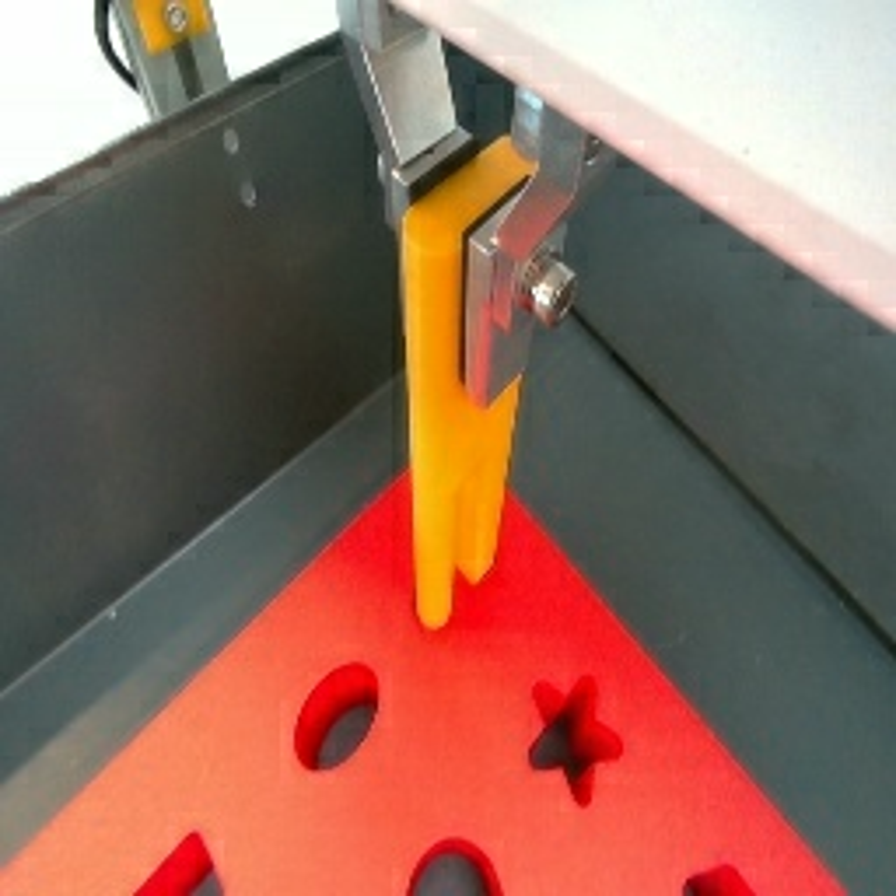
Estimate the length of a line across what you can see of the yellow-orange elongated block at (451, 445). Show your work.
Actual span ~ 14.6 cm
Opposite edges: (441, 625), (469, 161)
Apparent span = sqrt((469 - 441)**2 + (625 - 161)**2) = 465 px
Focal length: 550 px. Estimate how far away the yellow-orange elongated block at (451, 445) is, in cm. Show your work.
Depth = focal length * actual span / apparent span = 550 * 14.6 / 465 = 17.3 cm
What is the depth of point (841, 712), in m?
0.270
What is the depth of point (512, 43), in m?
0.078
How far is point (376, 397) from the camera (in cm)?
34.9
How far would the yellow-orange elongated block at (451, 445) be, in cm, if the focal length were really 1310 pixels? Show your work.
Depth = focal length * actual span / apparent span = 1310 * 14.6 / 465 = 41.1 cm
